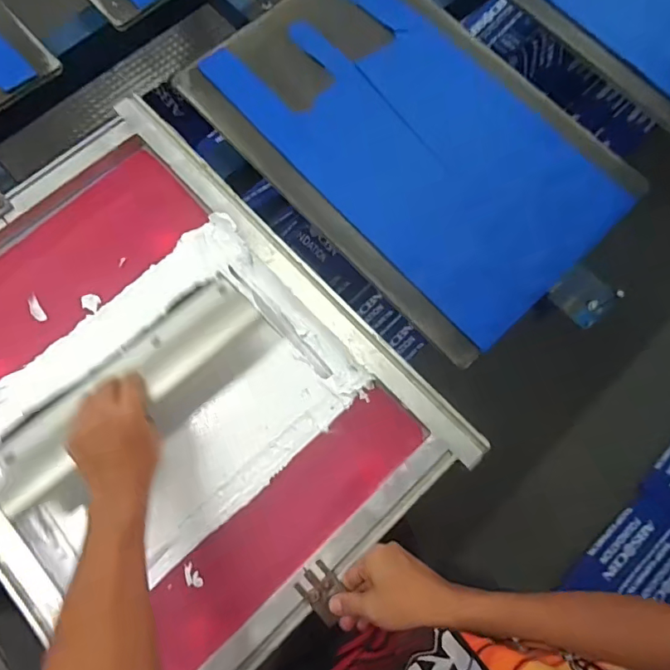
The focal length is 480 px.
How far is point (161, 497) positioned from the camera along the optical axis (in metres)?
0.539

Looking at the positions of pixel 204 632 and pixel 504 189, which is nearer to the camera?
pixel 204 632

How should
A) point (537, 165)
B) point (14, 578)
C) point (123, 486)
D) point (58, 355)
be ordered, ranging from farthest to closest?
point (537, 165), point (58, 355), point (14, 578), point (123, 486)

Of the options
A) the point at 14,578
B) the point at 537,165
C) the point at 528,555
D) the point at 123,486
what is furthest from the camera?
the point at 528,555

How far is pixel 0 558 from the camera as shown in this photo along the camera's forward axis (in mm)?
512

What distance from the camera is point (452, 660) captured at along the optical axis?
1.165 ft

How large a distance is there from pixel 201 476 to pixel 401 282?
35.3 centimetres

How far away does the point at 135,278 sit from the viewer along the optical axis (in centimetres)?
63.6

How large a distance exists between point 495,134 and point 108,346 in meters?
0.622

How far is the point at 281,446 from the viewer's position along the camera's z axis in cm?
56.7

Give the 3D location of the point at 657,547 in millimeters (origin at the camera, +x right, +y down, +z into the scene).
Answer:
(906, 598, 1306)

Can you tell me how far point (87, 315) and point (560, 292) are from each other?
0.636 meters

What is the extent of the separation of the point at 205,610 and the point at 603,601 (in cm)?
39.6

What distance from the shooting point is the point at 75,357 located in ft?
1.946

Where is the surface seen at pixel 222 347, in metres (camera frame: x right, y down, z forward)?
(-0.131, 0.015, 0.559)

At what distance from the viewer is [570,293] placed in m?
0.659

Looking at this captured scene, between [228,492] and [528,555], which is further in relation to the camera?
[528,555]

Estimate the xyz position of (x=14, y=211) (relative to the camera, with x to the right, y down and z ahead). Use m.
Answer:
(-0.421, -0.163, 0.637)

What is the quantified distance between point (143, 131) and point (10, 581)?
57.3 cm

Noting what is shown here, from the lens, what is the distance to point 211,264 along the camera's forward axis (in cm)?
62.3

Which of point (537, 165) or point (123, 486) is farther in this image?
point (537, 165)

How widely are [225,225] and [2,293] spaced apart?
0.299 meters

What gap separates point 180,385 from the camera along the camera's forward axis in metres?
0.537
